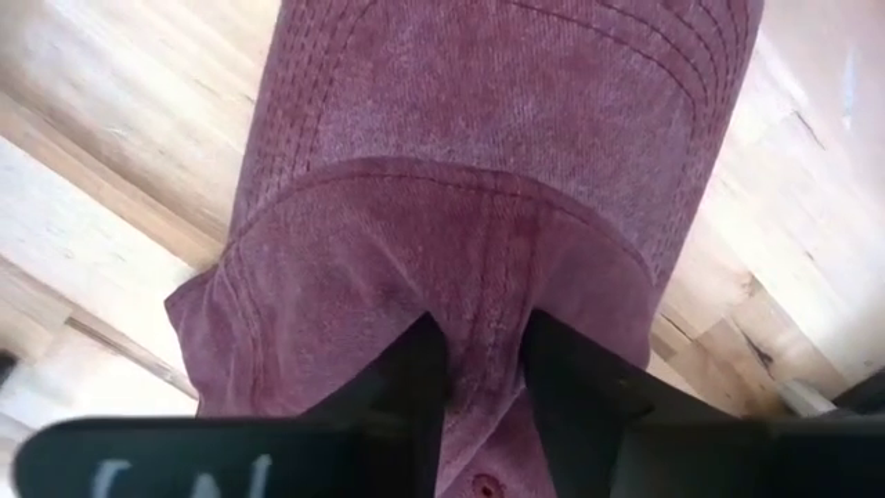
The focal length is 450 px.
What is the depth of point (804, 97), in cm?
14.2
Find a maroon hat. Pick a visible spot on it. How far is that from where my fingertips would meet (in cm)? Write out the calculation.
Where the fingertips would meet: at (487, 331), depth ≈ 11.0 cm
Maroon hat: at (487, 136), depth ≈ 10.4 cm
Ahead = object depth − fingertip depth = 10.4 − 11.0 = -0.6 cm
Right of the fingertips ≈ 0.0 cm
Down from the fingertips ≈ -4.6 cm
Total distance = √(ahead² + right² + down²) = √((-0.6)² + 0.0² + (-4.6)²) = 4.6 cm
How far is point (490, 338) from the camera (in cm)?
9.2
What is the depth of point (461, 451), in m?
0.095
